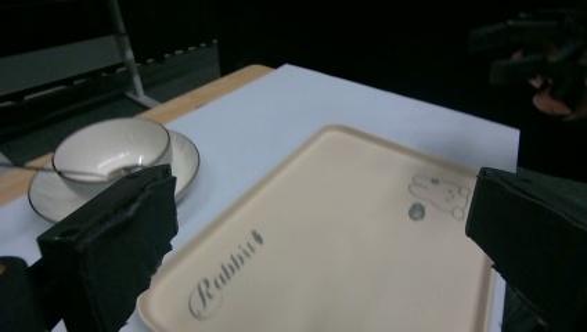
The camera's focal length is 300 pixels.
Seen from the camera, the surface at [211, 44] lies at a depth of 266.8 centimeters.
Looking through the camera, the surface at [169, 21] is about 225.8 centimeters away.
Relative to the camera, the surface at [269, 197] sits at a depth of 36.8 centimeters.
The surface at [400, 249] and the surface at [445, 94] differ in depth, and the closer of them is the surface at [400, 249].
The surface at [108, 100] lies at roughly 182.9 centimeters from the camera.
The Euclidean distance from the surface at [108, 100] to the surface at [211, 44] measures 115.0 centimeters.
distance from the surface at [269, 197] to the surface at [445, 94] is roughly 90.1 centimeters
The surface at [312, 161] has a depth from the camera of 43.1 centimeters.
